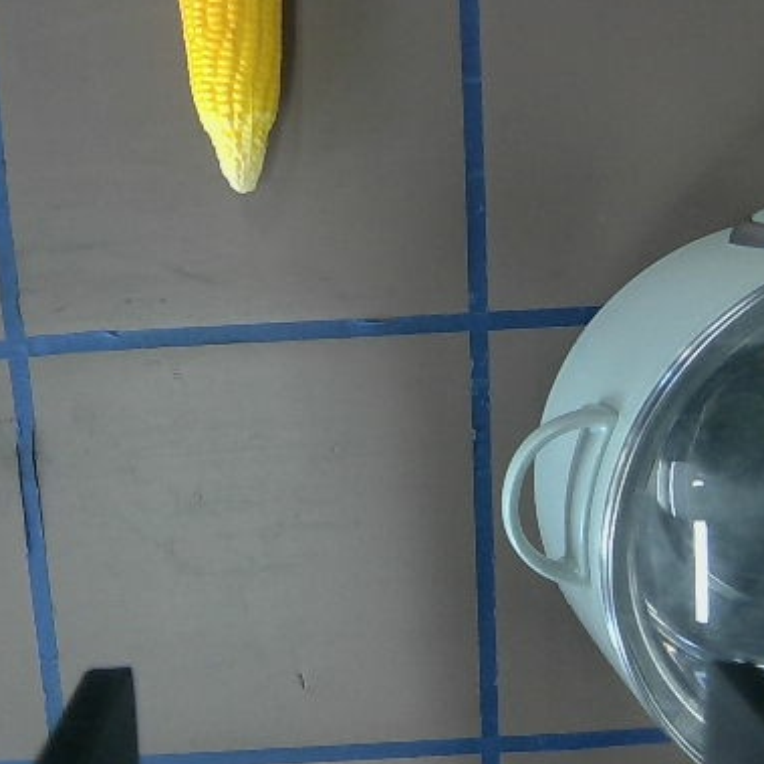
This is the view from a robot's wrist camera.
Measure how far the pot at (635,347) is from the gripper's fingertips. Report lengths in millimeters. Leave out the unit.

256

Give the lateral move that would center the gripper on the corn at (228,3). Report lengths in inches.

2.5 to the left

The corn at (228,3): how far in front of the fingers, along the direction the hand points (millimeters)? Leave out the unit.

278

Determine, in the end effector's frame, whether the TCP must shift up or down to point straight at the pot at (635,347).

up

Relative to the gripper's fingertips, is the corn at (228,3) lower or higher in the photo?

higher

